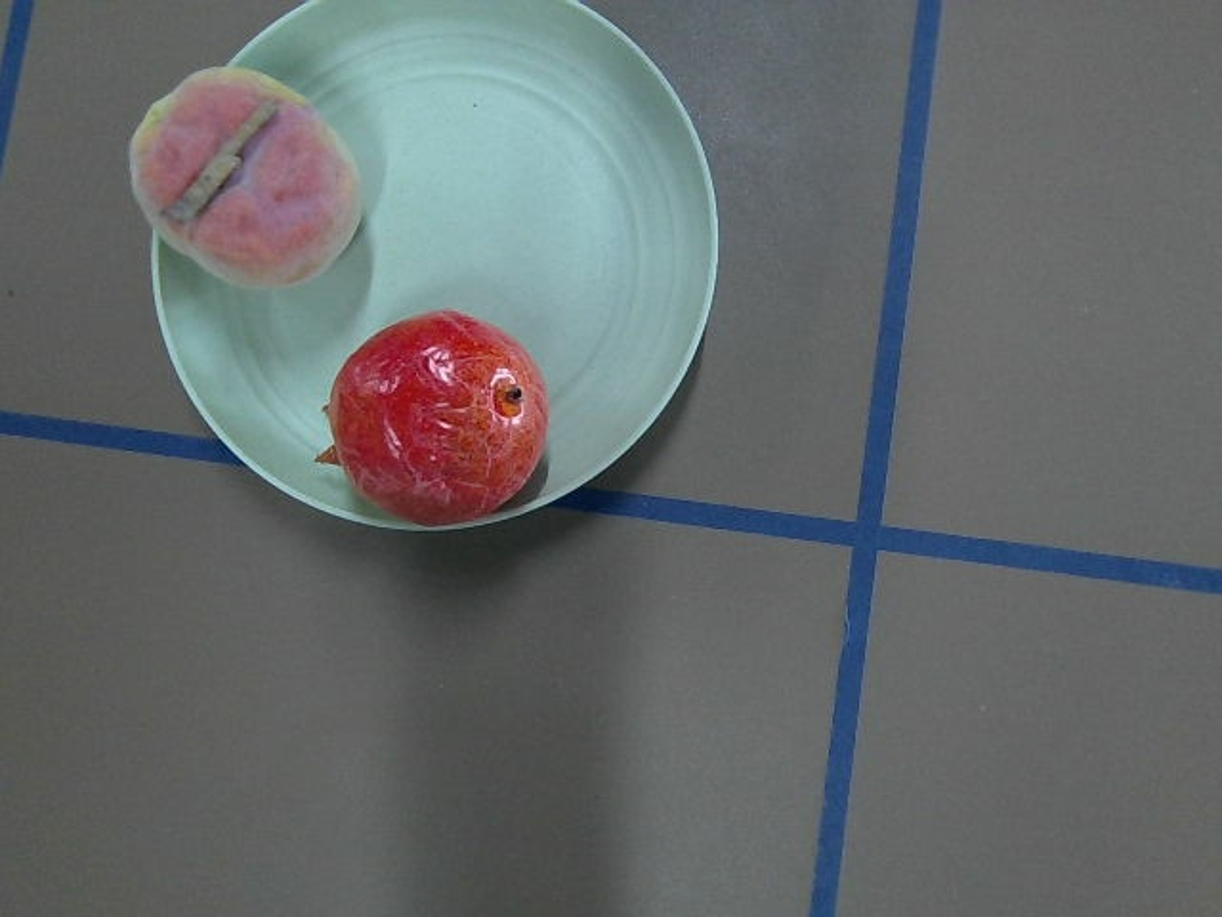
**Question:** Would a gripper moving from the peach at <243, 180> to the red fruit at <440, 402> need to go rightward in the frame? Return JSON.
**Answer:** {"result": "yes"}

**Question:** In a mirror-image copy of this photo, is the red fruit at <440, 402> to the right or left of the peach? Return JSON.
**Answer:** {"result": "left"}

**Question:** For a loop over y counting down from height-1 in top-left-origin pixel coordinates, which is reached first, the red fruit at <440, 402> or the peach? Return JSON.
**Answer:** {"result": "the red fruit"}

